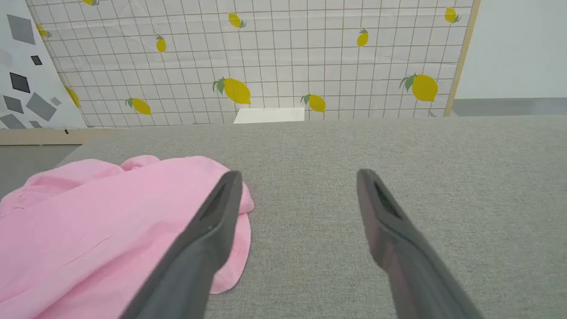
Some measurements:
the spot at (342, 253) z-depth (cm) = 25
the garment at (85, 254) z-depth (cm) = 22
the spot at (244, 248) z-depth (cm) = 26
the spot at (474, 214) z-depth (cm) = 28
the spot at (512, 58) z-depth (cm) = 100
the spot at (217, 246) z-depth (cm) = 9
